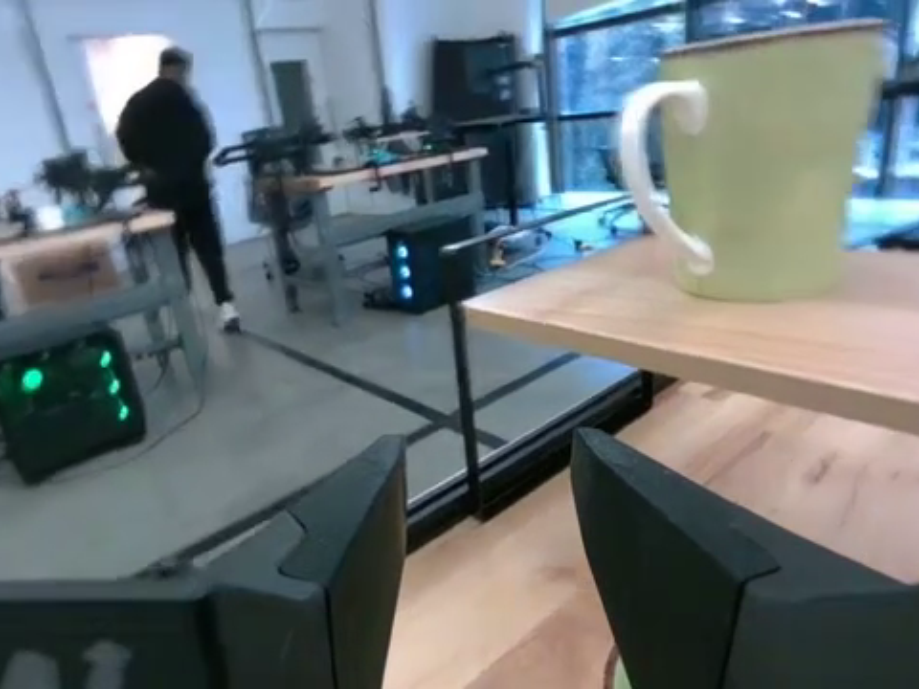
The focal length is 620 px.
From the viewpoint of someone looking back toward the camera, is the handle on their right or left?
left
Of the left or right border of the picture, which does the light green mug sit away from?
left
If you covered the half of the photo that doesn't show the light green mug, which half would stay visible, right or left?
right
